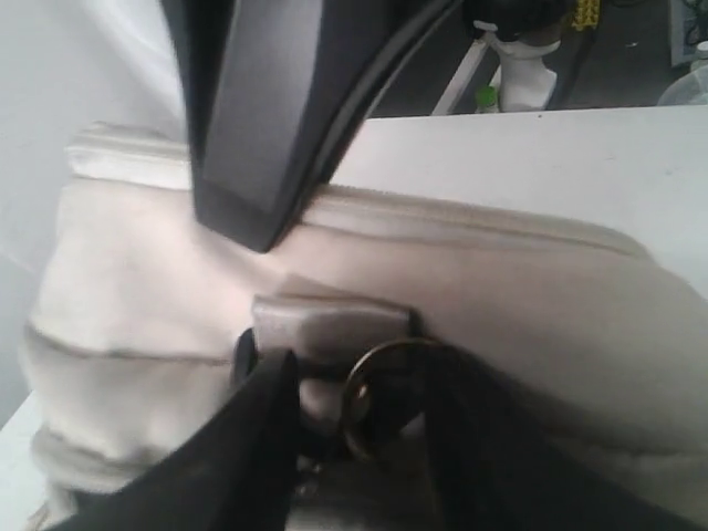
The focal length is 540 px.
| deeper of point x=328, y=245 and point x=226, y=505 | point x=328, y=245 |
| point x=690, y=33 z-depth (cm) | 146.9 |
| depth of point x=113, y=258 (cm) | 13.4 |
| est. distance point x=81, y=283 to point x=328, y=245 (cm) | 6.9 |
| estimated 3D distance, point x=226, y=505 to point x=690, y=33 (cm) | 177.8 |
| viewer distance to point x=81, y=283 (cm) | 13.8 |
